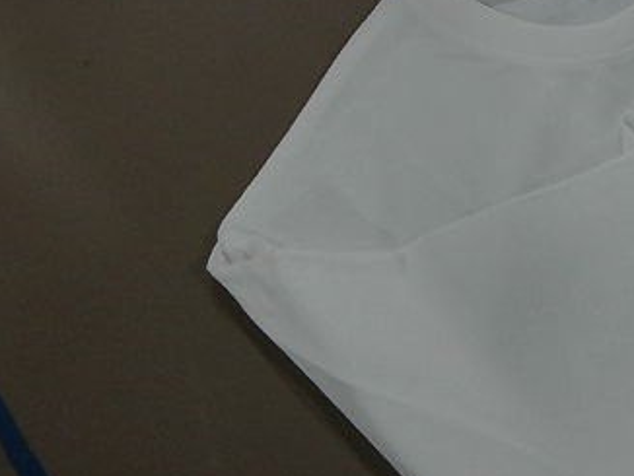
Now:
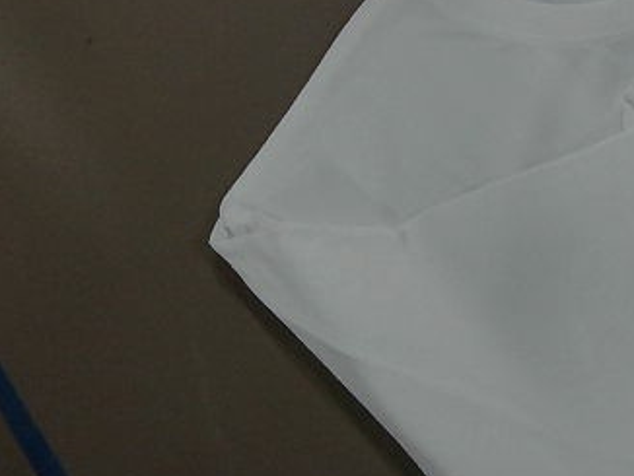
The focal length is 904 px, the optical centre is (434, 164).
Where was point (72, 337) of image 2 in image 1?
[70, 363]
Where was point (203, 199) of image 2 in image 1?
[201, 222]
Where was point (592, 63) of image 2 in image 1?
[591, 85]
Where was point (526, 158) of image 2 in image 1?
[524, 181]
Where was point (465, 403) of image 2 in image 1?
[464, 430]
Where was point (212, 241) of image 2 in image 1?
[211, 267]
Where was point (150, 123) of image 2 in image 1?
[148, 146]
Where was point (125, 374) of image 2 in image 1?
[122, 400]
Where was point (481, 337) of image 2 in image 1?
[479, 363]
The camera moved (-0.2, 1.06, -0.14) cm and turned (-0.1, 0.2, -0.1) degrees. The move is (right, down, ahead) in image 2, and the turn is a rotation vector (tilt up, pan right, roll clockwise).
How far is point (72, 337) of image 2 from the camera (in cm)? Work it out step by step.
Match in image 1: (70, 363)
Lens distortion: small
Without the rotation = (70, 363) rotated by (0.1, -0.2, 0.1) degrees = (66, 361)
Shift in y = 361 - 337 = 24 px
Pixels from centre = 361 - 164 = 197 px
Depth = (focal length · move down - pixels from centre · move ahead) / shift = (904 · 1.06 - 197 · (-0.14)) / 24 = (958.24 - (-27.58)) / 24 = 985.82 / 24 = 41.1 cm
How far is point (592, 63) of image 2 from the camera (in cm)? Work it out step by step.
Match in image 1: (591, 85)
Lens distortion: small
Without the rotation = (591, 85) rotated by (0.1, -0.2, 0.1) degrees = (588, 84)
Shift in y = 84 - 63 = 21 px
Pixels from centre = 84 - 164 = -80 px
Depth = (focal length · move down - pixels from centre · move ahead) / shift = (904 · 1.06 - (-80) · (-0.14)) / 21 = (958.24 - 11.2) / 21 = 947.04 / 21 = 45.1 cm
